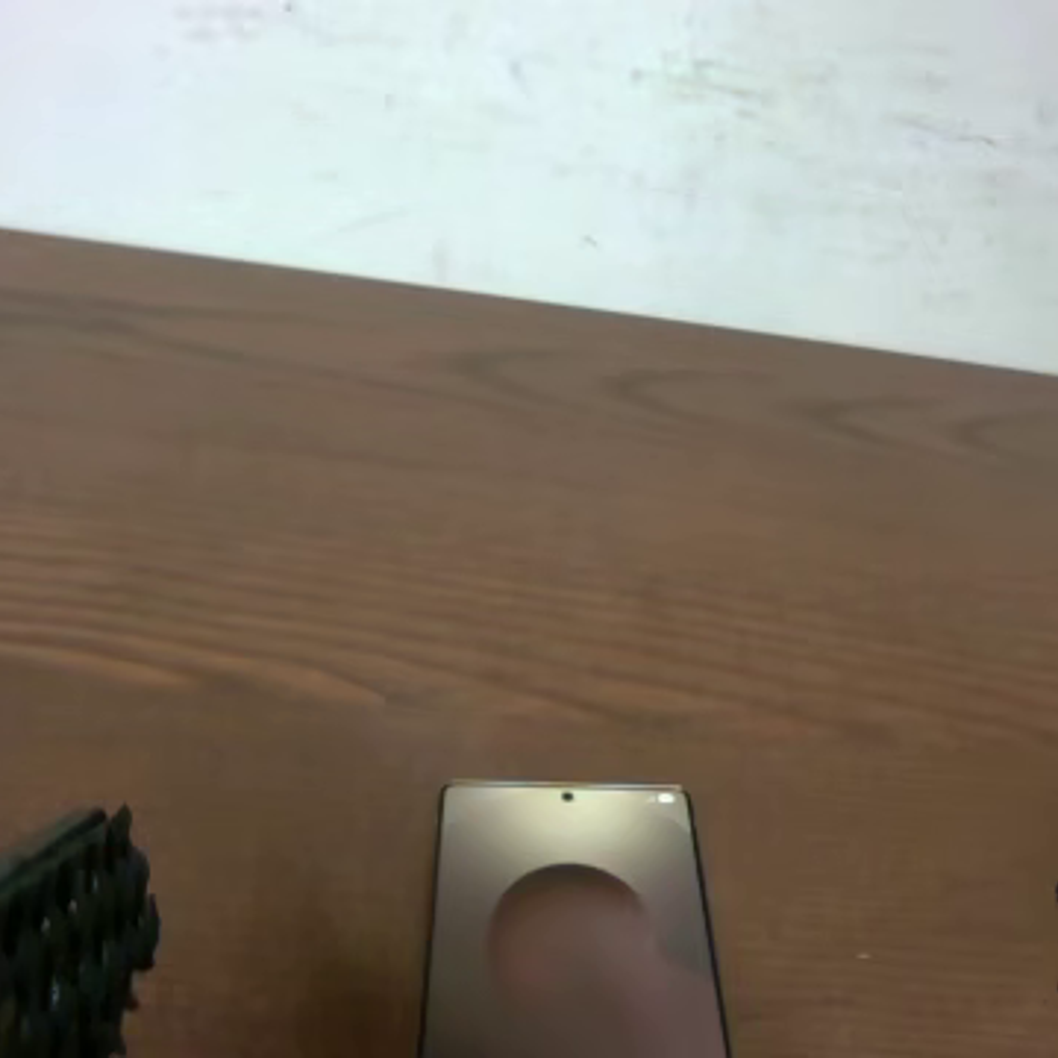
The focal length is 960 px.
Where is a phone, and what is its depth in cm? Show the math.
Location: (571, 959)
Opposite edges: (433, 919), (706, 919)
Apparent size = 706 − 433 = 273 px
Physical size ≈ 7.7 cm
Distance = focal length × physical size / apparent size = 960 × 7.7 / 273 = 27.1 cm
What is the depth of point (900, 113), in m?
0.535
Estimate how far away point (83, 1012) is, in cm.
8.4
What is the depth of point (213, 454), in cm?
41.4
